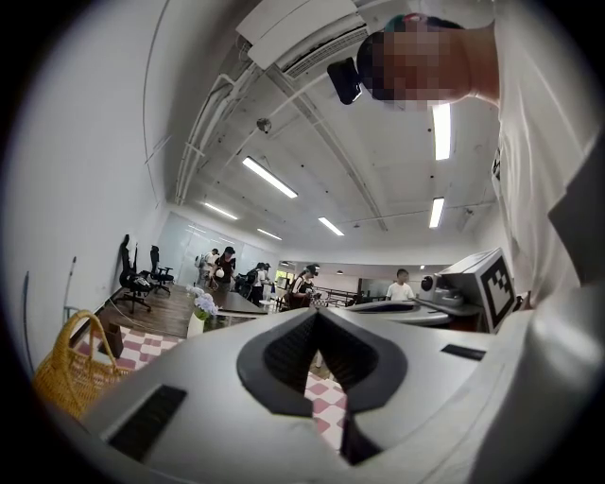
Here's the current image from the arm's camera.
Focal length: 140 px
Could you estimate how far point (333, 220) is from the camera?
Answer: 500.1 cm
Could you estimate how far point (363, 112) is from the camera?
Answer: 148.4 cm
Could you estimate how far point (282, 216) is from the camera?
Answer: 546.1 cm
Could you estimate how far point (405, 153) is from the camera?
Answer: 192.0 cm
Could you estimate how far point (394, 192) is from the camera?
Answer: 289.2 cm
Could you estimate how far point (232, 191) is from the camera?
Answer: 433.9 cm
